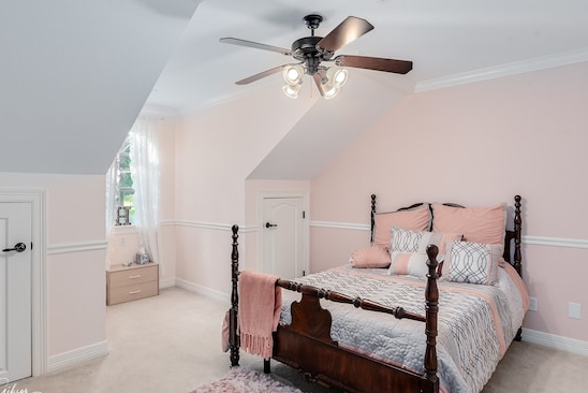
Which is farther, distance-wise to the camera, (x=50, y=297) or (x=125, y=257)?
(x=125, y=257)

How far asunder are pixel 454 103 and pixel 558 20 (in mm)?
1290

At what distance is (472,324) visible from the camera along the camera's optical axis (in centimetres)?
234

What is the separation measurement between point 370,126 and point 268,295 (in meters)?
2.55

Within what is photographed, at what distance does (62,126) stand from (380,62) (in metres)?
2.11

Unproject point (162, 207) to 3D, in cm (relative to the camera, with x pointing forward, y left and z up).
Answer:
(503, 177, -15)

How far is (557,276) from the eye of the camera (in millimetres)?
3305

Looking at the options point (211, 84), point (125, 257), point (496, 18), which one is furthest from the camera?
point (125, 257)

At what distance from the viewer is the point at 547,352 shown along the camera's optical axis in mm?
3218

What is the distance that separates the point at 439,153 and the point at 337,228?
1.48m

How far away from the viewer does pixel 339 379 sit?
7.34ft

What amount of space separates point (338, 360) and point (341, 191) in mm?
2643

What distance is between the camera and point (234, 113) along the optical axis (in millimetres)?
4271

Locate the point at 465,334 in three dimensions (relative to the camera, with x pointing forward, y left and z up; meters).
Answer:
(2.21, -0.97, -0.78)

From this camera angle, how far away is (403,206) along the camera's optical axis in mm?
4148

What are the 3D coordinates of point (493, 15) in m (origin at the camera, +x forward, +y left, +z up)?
(2.42, -1.25, 1.14)

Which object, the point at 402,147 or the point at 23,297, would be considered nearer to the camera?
the point at 23,297

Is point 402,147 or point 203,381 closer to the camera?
point 203,381

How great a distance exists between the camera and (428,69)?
3.49 meters

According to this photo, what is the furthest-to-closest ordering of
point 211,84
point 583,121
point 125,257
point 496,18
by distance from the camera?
point 125,257, point 211,84, point 583,121, point 496,18

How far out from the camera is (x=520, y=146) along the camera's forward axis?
3453 millimetres

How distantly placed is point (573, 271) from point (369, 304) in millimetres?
2216

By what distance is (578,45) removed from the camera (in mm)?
2977
